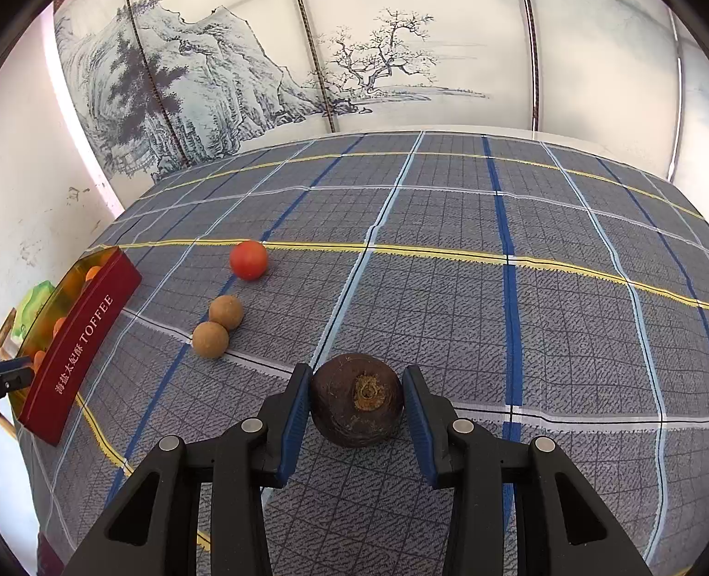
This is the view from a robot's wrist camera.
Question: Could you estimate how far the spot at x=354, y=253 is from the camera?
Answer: 21.4 cm

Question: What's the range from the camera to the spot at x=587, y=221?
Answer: 19.4 cm

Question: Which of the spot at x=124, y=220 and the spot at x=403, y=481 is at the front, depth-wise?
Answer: The spot at x=403, y=481

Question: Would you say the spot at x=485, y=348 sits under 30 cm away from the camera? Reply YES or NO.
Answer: YES

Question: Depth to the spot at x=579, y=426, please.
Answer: 9.2 cm

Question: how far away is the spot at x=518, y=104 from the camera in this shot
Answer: 45.3 cm

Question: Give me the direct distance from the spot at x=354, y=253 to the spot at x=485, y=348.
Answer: 11.9 cm

